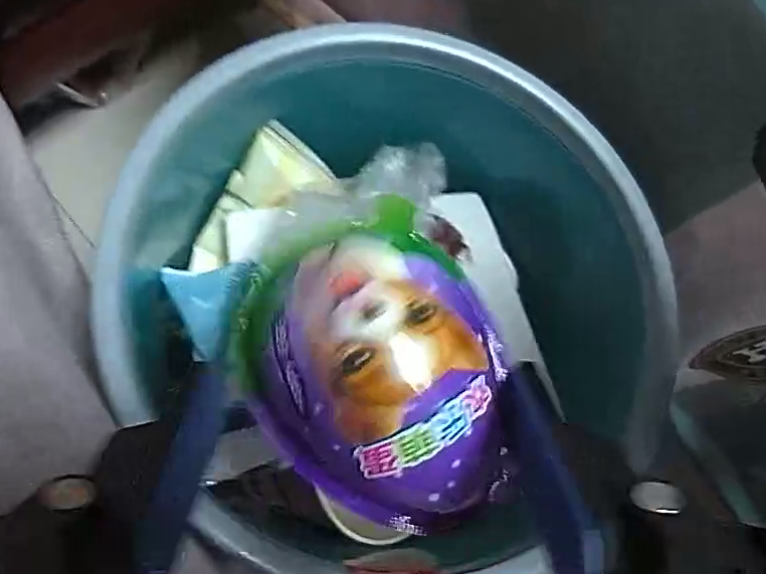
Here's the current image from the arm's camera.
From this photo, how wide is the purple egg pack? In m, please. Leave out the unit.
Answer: 0.046
